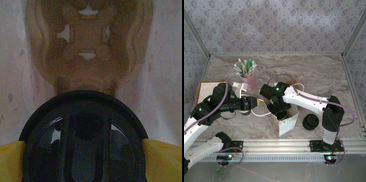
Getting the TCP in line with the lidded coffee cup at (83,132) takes 0.0 inches to the left and 0.5 inches up.
